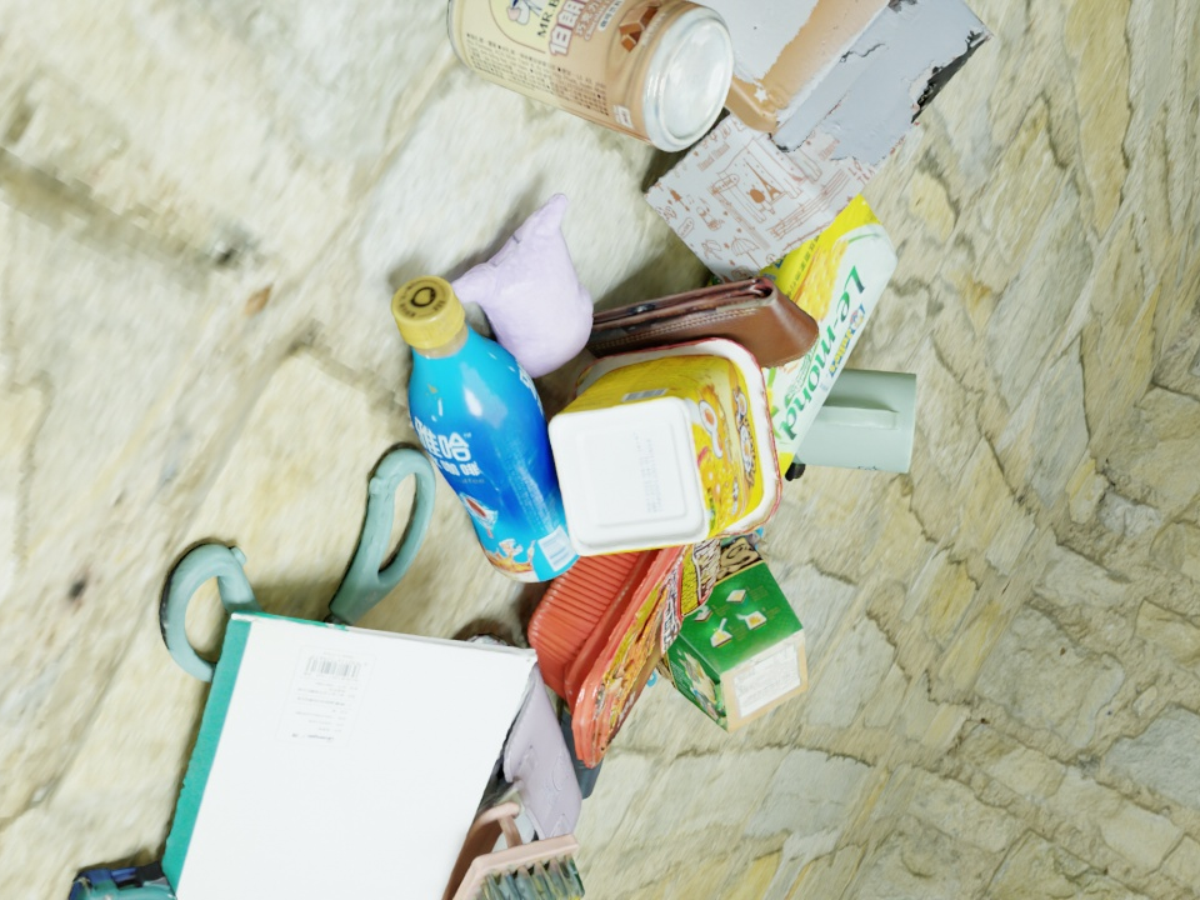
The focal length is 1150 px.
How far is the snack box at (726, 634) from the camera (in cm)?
92.5
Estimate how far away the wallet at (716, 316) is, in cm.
69.1
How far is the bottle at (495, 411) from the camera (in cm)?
60.1
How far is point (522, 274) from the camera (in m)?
0.583
